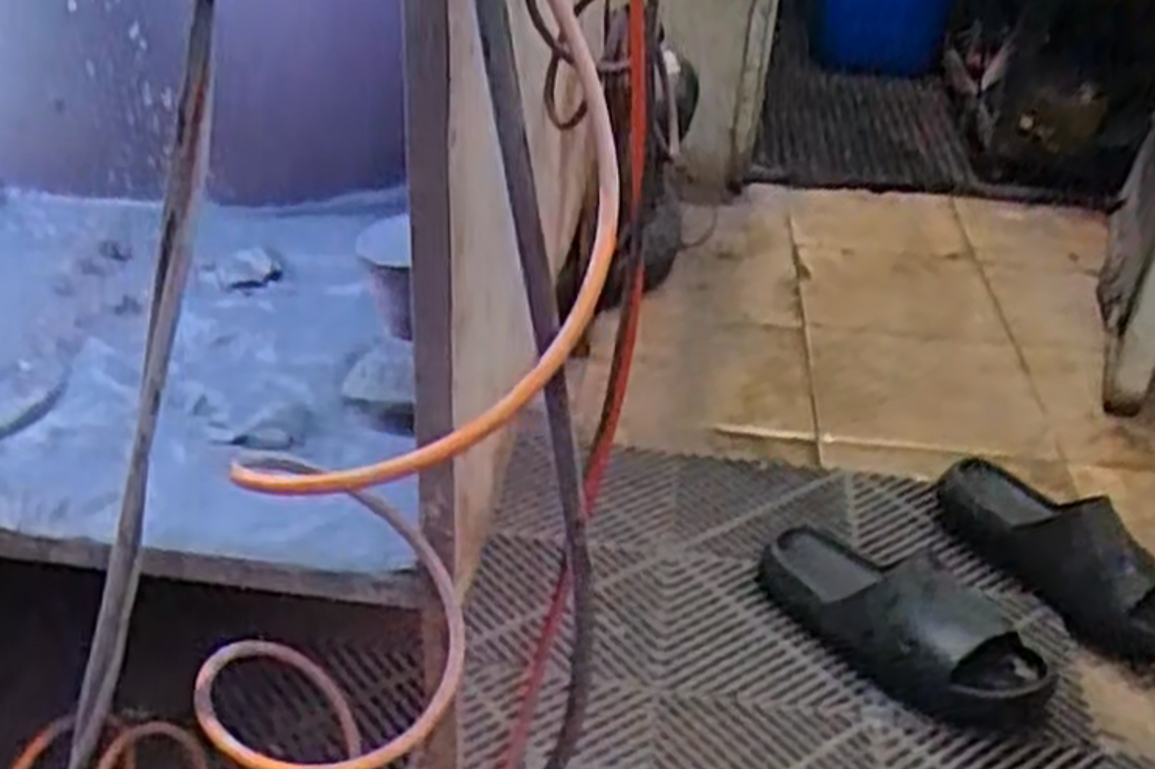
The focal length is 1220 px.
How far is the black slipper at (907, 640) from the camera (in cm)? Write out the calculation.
Edge pixels: (777, 535), (1042, 717)
Real span across the line of sight ≈ 30.5 cm
Span in the image = sqrt((1042 - 777)^2 + (717 - 535)^2) = 321 px
Distance = focal length * real span / span in the image = 1220 * 30.5 / 321 = 115.9 cm
